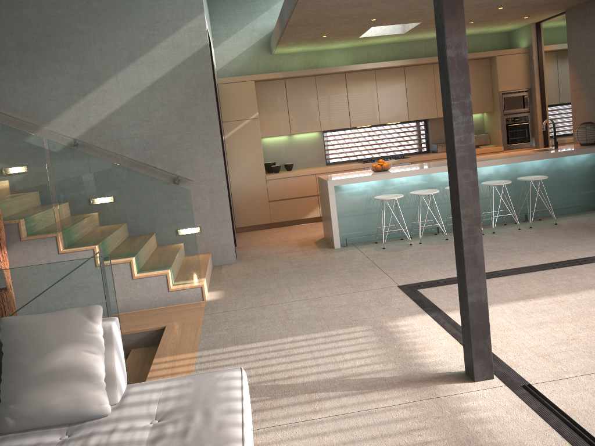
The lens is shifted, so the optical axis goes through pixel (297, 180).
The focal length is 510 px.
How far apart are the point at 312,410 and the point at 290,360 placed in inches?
26.8

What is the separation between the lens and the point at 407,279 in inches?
200

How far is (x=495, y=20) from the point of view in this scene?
8.09 metres

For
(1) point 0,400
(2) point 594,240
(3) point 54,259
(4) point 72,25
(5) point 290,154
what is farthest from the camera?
(5) point 290,154

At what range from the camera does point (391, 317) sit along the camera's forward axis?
414 centimetres

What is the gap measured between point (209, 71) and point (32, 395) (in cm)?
468

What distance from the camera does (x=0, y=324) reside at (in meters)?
2.37

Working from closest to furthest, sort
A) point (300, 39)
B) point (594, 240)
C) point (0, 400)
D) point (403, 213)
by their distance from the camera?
point (0, 400)
point (594, 240)
point (403, 213)
point (300, 39)

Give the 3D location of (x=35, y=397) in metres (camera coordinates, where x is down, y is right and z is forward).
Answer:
(0.95, -1.14, 2.24)

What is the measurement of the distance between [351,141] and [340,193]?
283cm

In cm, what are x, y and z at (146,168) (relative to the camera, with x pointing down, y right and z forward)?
(-15, -186, 633)

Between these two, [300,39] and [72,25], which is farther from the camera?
[300,39]

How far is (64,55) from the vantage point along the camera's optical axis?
611 centimetres

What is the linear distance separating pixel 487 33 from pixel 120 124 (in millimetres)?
6700

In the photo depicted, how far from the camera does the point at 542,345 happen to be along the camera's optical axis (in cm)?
341

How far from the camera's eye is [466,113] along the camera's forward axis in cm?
286

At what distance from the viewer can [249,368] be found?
3512 millimetres

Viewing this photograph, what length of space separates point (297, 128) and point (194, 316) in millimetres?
4697

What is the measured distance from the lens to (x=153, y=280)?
5.04 m

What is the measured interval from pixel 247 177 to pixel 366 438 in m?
6.20

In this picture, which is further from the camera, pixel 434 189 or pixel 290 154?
pixel 290 154

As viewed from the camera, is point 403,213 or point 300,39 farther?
point 300,39

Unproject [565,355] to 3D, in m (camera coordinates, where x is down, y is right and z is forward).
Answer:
(1.11, 1.69, 3.24)
